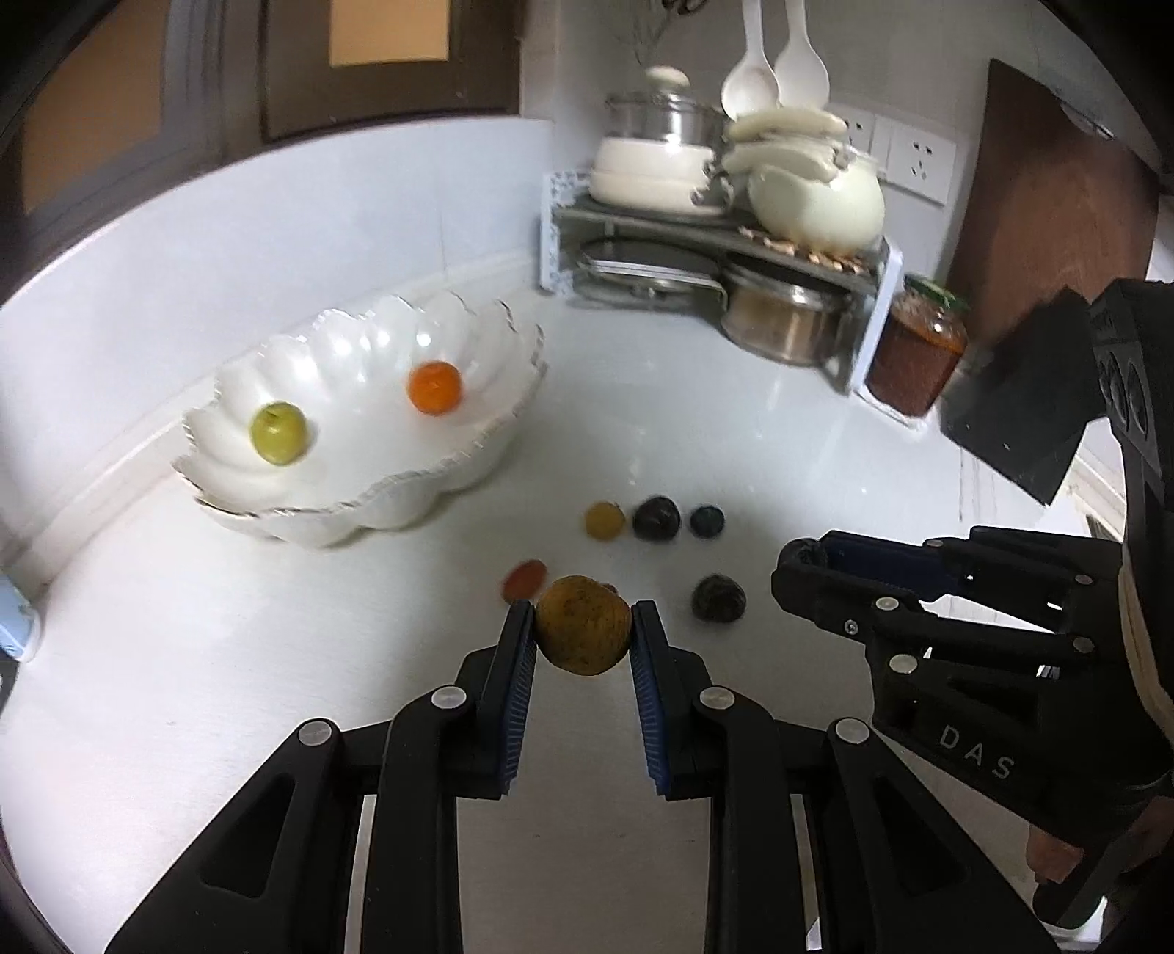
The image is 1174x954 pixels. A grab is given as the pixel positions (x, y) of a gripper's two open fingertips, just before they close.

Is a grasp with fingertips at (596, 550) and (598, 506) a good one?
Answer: Yes

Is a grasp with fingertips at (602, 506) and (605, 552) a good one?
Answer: Yes

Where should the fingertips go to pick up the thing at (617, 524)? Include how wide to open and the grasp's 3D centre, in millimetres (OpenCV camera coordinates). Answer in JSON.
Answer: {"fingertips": [[594, 493], [604, 568]], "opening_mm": 60, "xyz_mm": [10, 18, 272]}

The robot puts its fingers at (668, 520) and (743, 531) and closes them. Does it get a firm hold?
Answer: No

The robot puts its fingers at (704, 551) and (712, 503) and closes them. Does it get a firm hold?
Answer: Yes

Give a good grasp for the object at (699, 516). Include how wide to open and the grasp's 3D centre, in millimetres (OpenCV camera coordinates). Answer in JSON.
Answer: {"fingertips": [[699, 554], [712, 500]], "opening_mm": 50, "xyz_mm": [78, 17, 278]}

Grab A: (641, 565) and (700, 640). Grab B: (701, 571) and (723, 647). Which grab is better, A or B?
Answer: B

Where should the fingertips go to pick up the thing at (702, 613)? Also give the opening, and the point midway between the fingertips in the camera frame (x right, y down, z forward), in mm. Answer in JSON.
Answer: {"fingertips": [[675, 587], [756, 627]], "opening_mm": 51, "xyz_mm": [73, 59, 233]}

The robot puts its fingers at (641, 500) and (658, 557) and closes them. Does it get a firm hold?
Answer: Yes

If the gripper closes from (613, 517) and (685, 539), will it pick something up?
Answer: No

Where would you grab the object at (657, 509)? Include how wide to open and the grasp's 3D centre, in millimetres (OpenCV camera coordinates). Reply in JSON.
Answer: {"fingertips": [[649, 492], [657, 567]], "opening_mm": 60, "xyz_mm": [43, 18, 272]}

